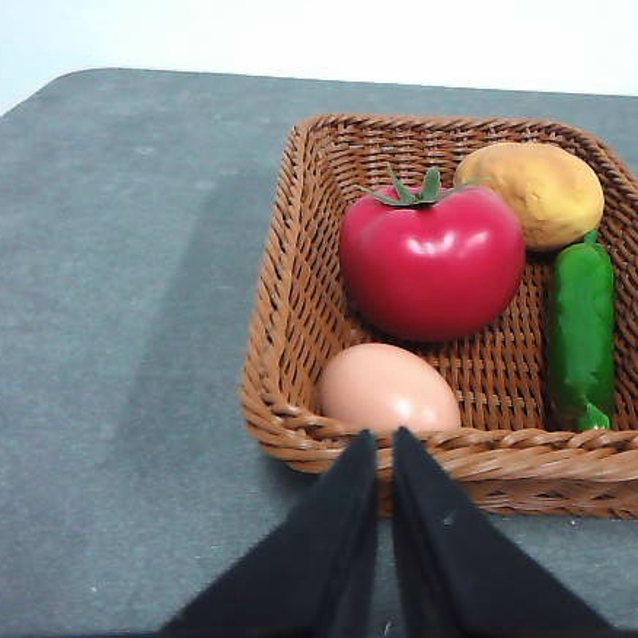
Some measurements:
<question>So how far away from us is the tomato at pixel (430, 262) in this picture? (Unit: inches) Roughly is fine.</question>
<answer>Approximately 11 inches.</answer>
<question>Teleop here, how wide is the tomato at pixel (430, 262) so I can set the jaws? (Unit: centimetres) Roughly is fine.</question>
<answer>About 8 centimetres.</answer>
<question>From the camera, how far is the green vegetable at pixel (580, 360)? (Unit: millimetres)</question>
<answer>Looks like 277 millimetres.</answer>
